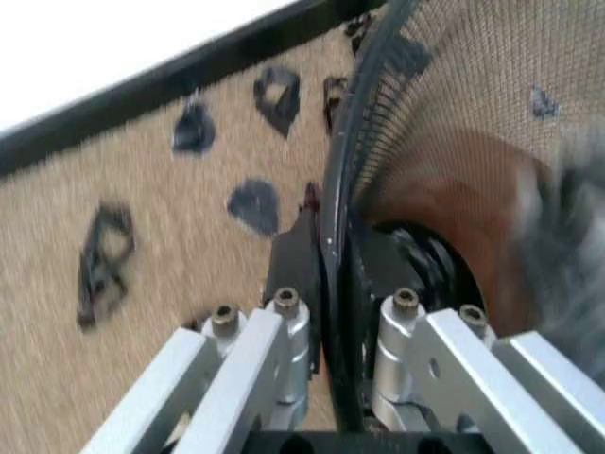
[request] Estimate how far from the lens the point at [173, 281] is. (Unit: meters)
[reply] Close to 0.347 meters.
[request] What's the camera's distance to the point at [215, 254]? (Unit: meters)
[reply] Roughly 0.355 meters.
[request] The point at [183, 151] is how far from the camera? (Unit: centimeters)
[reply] It's 37.3 centimeters away.
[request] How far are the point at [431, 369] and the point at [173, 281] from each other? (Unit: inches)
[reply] 12.7 inches or so.
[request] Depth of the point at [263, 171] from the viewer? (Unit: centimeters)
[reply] Close to 37.5 centimeters.
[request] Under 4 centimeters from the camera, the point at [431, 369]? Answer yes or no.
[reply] No.
